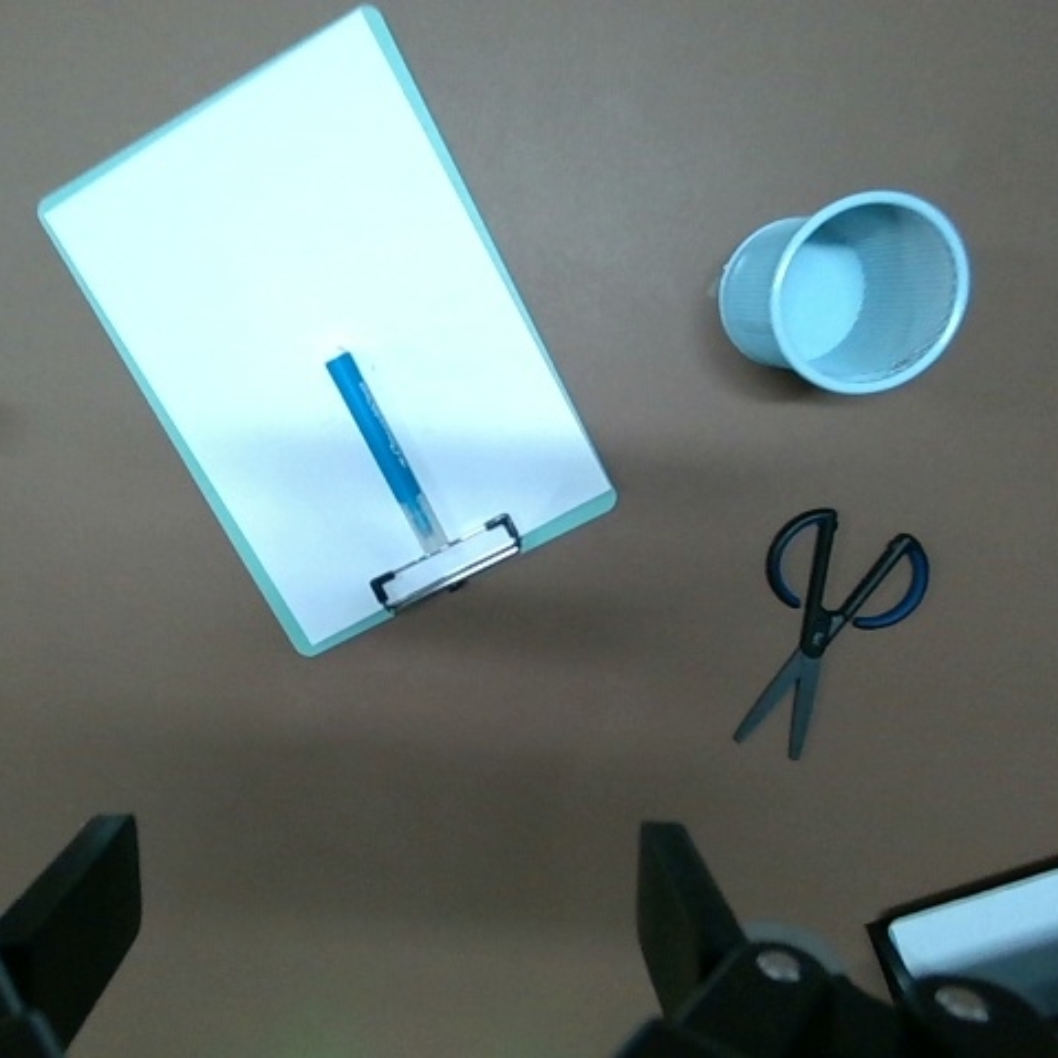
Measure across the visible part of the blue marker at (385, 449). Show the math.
True size ≈ 12.8 cm
Edges: (337, 358), (438, 549)
Size in the image = √((438 - 337)² + (549 - 358)²) = 216 px
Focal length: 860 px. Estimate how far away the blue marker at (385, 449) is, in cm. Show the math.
Depth = focal length · true size / size in the image = 860 · 12.8 / 216 = 51.0 cm
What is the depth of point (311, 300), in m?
0.49
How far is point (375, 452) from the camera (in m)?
0.50
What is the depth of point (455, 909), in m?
0.58
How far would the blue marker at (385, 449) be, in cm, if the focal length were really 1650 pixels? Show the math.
Depth = focal length · true size / size in the image = 1650 · 12.8 / 216 = 97.8 cm
